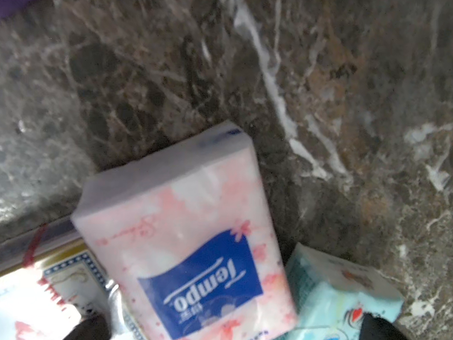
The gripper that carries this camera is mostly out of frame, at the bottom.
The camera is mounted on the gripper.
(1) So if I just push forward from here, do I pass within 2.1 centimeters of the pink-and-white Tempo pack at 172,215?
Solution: No.
